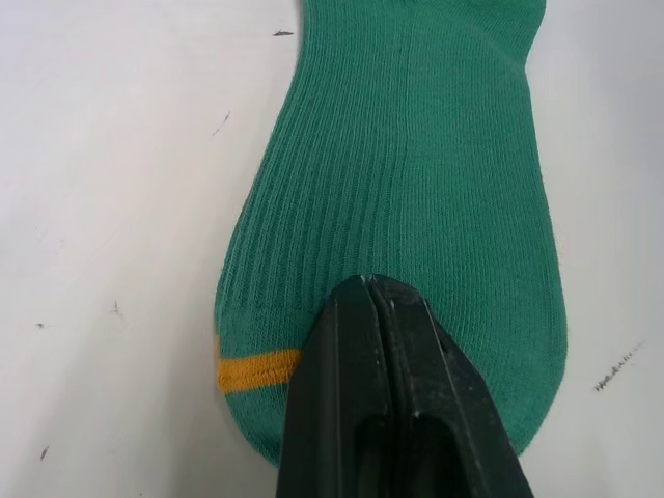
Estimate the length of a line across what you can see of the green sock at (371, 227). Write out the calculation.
Physical size ≈ 8.8 cm
Edge pixels: (233, 234), (549, 219)
Size in the image = sqrt((549 - 233)^2 + (234 - 219)^2) = 316 px
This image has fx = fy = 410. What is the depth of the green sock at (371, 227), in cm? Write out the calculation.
Distance = focal length * physical size / size in the image = 410 * 8.8 / 316 = 11.4 cm
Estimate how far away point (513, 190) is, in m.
0.117
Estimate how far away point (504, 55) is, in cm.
14.4
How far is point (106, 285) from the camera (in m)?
0.107
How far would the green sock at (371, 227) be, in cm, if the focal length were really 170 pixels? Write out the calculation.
Distance = focal length * physical size / size in the image = 170 * 8.8 / 316 = 4.7 cm
